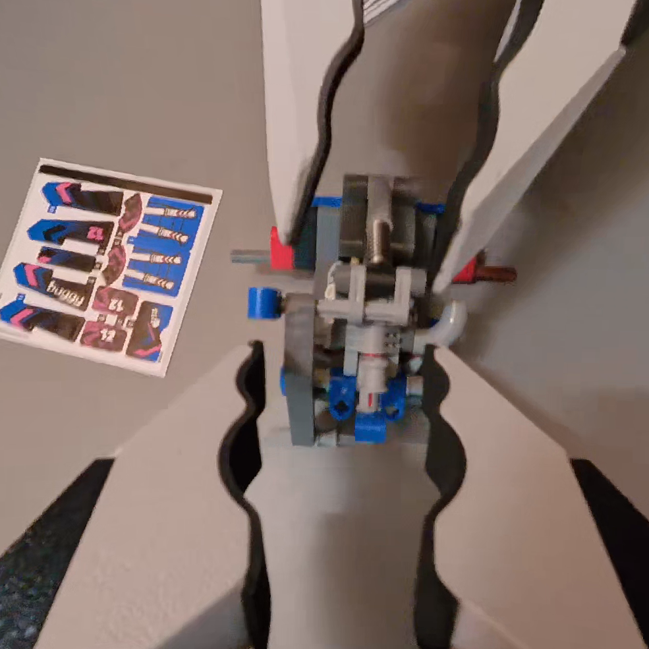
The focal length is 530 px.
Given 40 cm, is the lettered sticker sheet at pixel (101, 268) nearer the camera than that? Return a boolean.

True

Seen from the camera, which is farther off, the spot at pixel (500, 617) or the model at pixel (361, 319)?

The model at pixel (361, 319)

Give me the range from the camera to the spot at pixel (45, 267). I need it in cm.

~23.2 cm

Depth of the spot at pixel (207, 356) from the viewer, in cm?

~20.8 cm

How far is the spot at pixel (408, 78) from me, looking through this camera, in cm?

~23.0 cm

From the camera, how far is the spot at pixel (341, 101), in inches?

~9.1 in

